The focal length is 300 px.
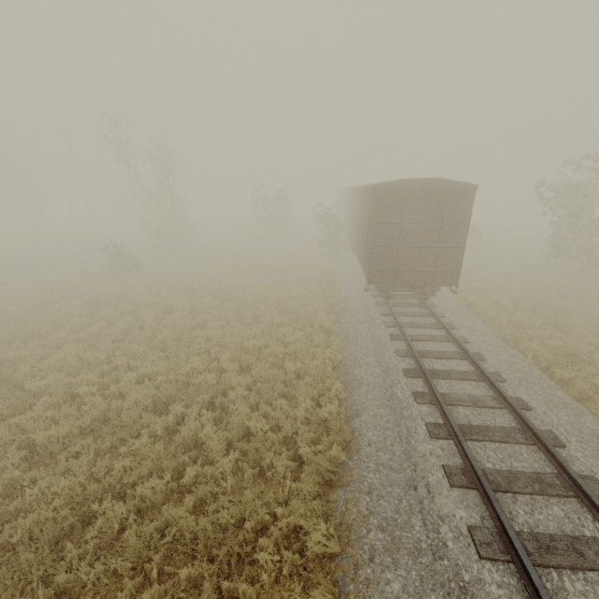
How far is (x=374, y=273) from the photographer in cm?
1170

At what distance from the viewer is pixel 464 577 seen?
3854mm

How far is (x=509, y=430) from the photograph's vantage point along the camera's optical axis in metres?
6.10

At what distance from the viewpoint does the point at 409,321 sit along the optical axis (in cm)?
1126

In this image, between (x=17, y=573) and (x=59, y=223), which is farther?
(x=59, y=223)

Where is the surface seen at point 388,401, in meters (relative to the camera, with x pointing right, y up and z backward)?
(2.16, -2.47, -7.23)

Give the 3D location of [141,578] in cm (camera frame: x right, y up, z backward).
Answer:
(-229, -406, -436)

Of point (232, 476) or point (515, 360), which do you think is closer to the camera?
point (232, 476)

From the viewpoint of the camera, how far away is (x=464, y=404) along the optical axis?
22.4 feet

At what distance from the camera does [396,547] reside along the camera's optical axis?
4293 millimetres

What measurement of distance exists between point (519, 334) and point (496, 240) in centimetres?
2433

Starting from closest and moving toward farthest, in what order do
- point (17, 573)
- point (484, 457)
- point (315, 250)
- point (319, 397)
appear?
point (17, 573), point (484, 457), point (319, 397), point (315, 250)

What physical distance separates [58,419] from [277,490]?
555 cm

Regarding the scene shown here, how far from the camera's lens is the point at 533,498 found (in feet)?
15.8

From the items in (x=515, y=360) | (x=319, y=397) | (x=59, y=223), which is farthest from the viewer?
(x=59, y=223)

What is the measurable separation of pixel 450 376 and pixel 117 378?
31.4ft

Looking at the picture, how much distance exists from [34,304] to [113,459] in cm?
1229

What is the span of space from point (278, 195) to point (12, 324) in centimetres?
2321

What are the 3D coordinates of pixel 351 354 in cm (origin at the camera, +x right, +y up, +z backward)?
(163, -172, -938)

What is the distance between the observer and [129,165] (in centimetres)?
2200

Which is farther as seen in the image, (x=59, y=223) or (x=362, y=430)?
(x=59, y=223)

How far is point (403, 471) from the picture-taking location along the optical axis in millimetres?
5449

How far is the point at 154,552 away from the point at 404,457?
450cm
